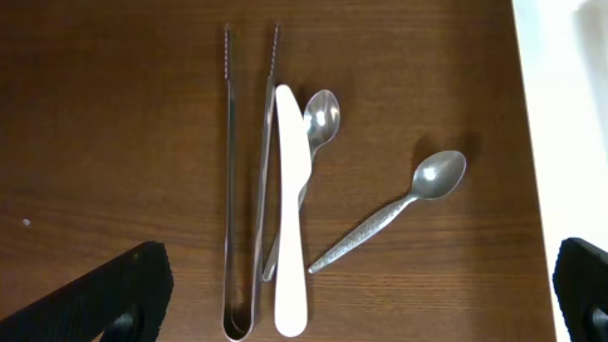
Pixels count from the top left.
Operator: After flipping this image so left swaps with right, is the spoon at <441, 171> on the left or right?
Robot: Left
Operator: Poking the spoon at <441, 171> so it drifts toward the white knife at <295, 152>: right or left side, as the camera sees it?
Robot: Right
